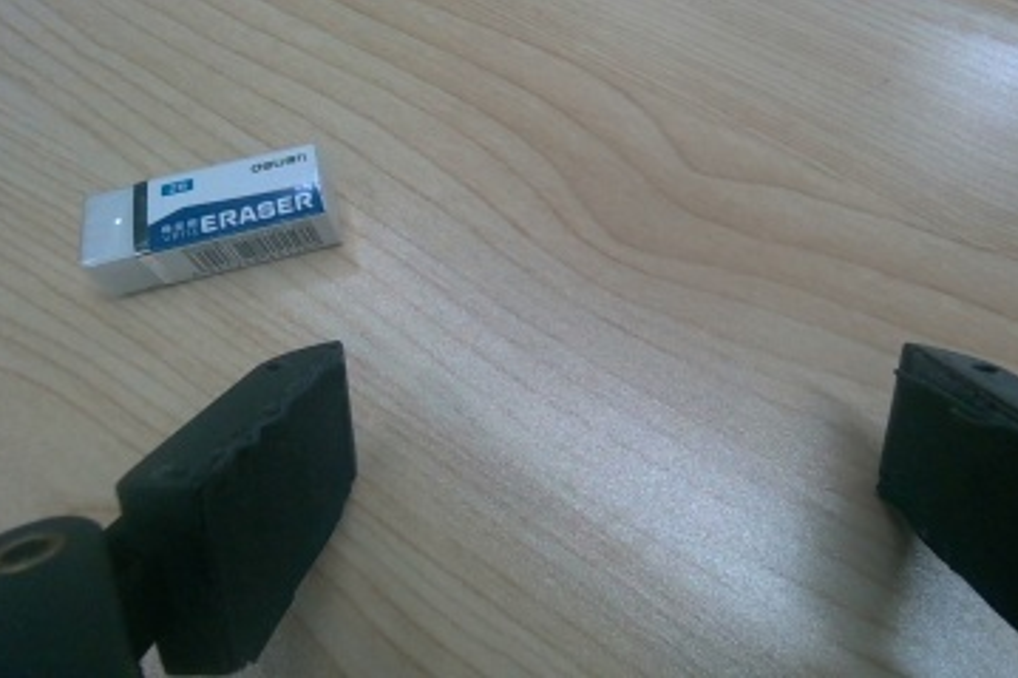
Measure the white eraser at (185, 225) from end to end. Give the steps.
True span ~ 4.4 cm
Edges: (81, 251), (326, 192)
Span in the image = sqrt((326 - 81)**2 + (251 - 192)**2) = 252 px
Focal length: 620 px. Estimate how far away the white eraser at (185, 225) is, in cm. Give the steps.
Depth = focal length * true span / span in the image = 620 * 4.4 / 252 = 10.8 cm
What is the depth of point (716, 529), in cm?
9.7
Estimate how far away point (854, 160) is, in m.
0.133
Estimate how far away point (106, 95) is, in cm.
14.2
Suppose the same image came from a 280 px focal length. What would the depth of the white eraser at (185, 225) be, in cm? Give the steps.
Depth = focal length * true span / span in the image = 280 * 4.4 / 252 = 4.9 cm
